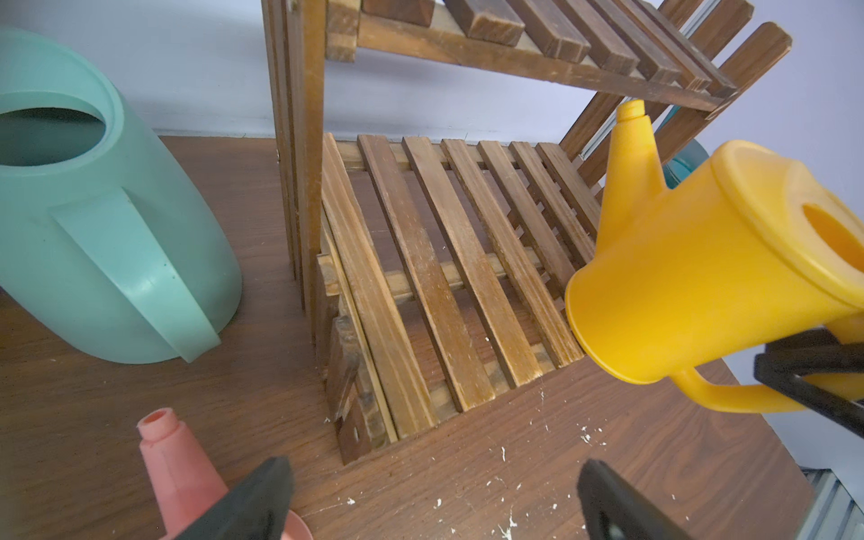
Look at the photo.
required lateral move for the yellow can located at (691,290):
right
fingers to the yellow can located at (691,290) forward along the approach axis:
8 centimeters
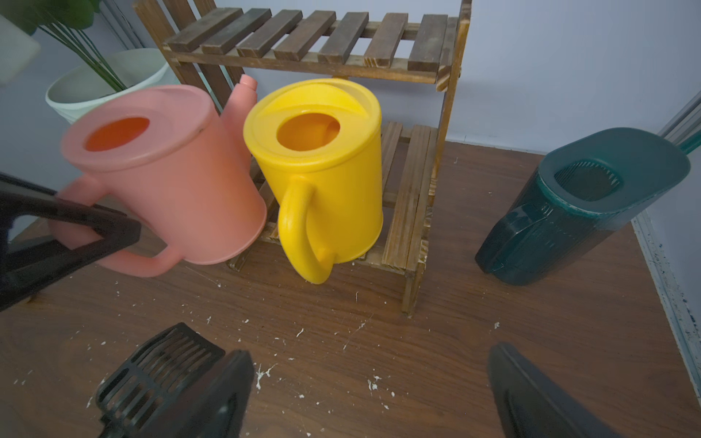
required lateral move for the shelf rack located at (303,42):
left
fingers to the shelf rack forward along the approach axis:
21 centimeters
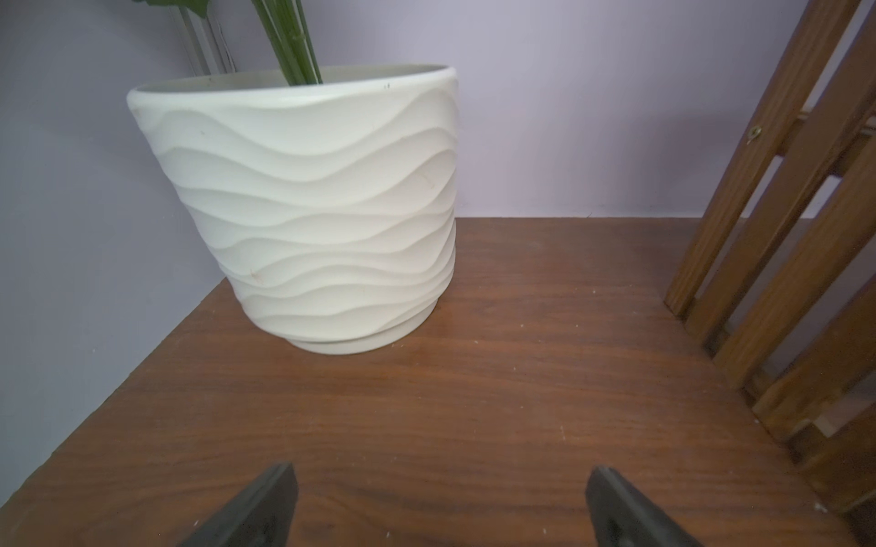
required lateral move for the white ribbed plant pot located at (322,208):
left
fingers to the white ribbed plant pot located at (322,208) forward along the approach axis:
12 centimeters
